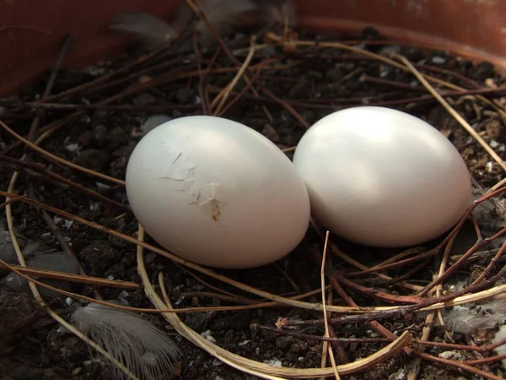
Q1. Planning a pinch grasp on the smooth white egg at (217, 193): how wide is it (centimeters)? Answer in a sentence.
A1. In reality, the smooth white egg at (217, 193) is 2.7 centimeters wide.

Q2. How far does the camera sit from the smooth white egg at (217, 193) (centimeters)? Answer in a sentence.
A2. The smooth white egg at (217, 193) is at a depth of 15.5 centimeters.

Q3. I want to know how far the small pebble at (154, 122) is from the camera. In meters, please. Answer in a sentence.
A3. From where the picture was taken, the small pebble at (154, 122) is about 0.204 meters away.

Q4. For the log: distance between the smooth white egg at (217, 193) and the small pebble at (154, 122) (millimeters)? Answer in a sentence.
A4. In the real scene, the smooth white egg at (217, 193) and the small pebble at (154, 122) are separated by 55 millimeters, point to point.

